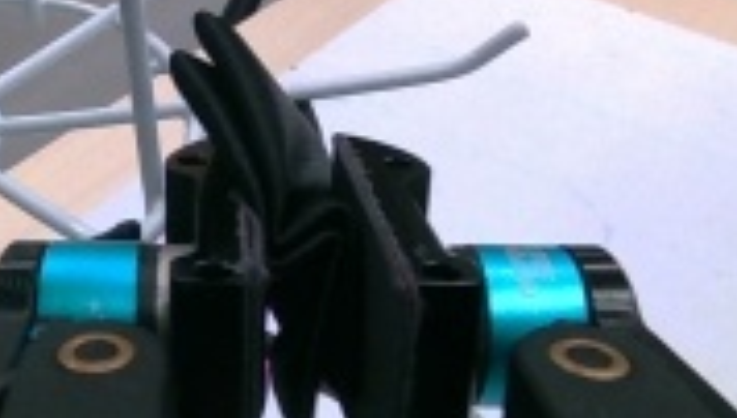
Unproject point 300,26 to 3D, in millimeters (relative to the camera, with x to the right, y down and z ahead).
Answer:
(-46, -120, 588)

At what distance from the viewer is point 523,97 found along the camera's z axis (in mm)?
533

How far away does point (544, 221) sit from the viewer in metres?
0.458

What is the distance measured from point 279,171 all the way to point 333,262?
1.4cm

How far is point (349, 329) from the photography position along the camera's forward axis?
0.319ft

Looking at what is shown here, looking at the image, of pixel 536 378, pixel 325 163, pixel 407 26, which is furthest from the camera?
pixel 407 26

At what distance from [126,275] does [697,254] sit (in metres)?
0.407

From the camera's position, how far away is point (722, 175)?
0.497m

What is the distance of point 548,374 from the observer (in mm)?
72

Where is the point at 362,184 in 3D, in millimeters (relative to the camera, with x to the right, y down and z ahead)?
(-1, -3, 100)

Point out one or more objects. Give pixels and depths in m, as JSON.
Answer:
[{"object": "black strap", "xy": [279, 217], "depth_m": 0.103}]

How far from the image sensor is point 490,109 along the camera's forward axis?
0.521 m

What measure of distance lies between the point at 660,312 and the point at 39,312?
1.236 ft

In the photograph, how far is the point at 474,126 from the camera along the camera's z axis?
509 mm

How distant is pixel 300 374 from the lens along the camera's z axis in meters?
0.102

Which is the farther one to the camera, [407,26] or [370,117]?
[407,26]

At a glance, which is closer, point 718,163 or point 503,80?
point 718,163

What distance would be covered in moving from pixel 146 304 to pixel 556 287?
0.122ft
